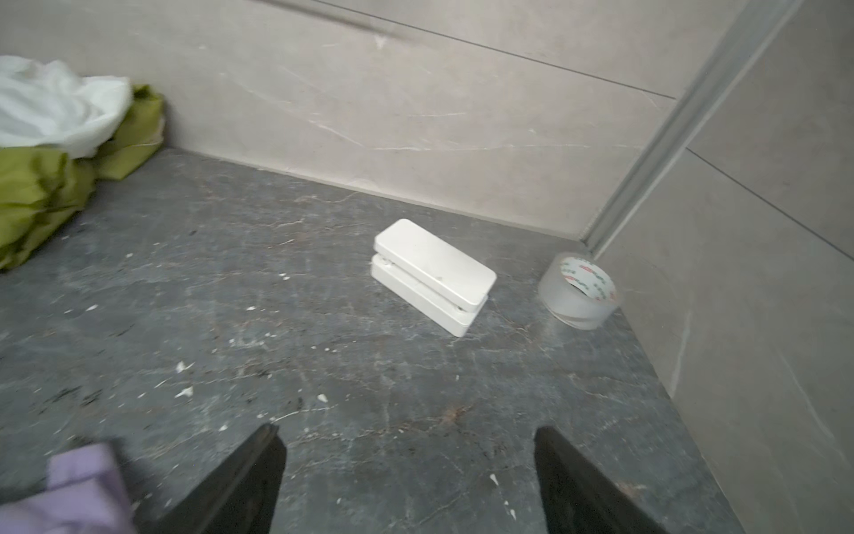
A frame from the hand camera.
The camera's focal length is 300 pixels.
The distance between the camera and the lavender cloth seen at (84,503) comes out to 17cm.
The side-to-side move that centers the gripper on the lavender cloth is 19cm left.
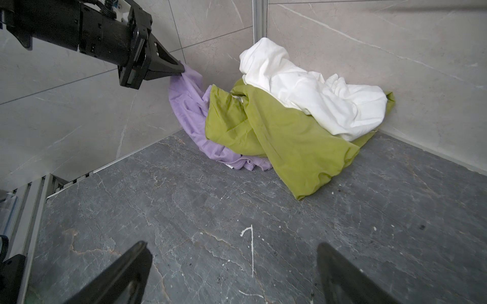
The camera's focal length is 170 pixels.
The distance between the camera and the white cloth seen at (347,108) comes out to 36cm.
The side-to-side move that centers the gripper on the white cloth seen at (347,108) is 24cm right.
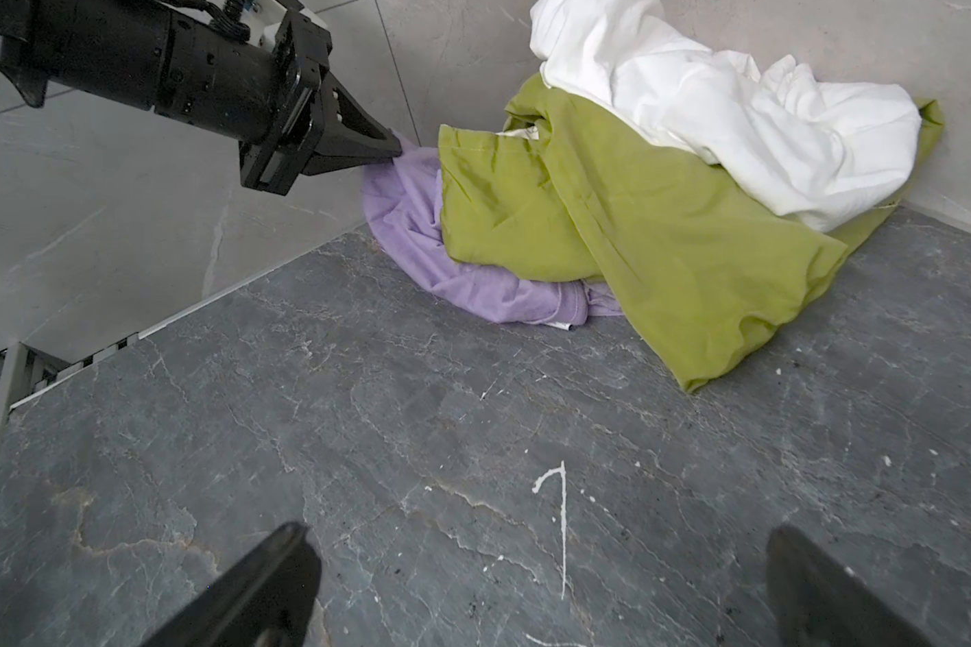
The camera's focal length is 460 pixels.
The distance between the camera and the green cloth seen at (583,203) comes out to 32cm.
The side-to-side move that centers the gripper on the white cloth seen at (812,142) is 22cm right.
